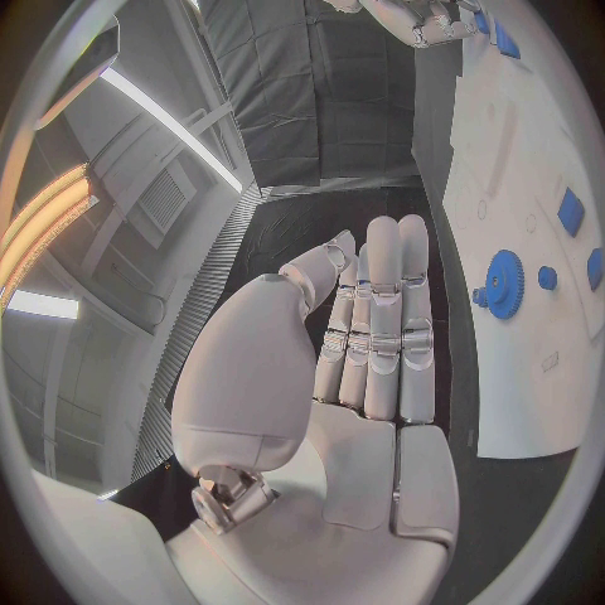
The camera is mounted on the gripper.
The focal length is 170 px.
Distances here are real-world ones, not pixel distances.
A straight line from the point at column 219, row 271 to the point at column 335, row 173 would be 949 millimeters long.
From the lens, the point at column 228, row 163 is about 1781 millimeters away.
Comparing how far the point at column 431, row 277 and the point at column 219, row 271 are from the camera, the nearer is the point at column 431, row 277.
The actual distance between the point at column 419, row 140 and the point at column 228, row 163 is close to 2182 millimeters.
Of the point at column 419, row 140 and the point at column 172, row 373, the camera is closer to the point at column 419, row 140.
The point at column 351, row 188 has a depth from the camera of 1011 millimeters.
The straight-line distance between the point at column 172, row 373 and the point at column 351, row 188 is 1493 millimeters.
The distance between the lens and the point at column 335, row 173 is 1035 millimeters.
